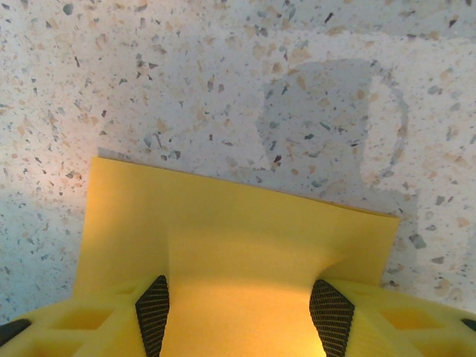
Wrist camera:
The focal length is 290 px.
What translation, sideways and vertical only, points the jaws at the paper at column 238, row 216? Measure in mm. Number only. Count left and up as positive.
(2, 22)
how far in front of the tool tip is the paper at column 238, row 216, along the approach
Measure in mm. Number only.
8
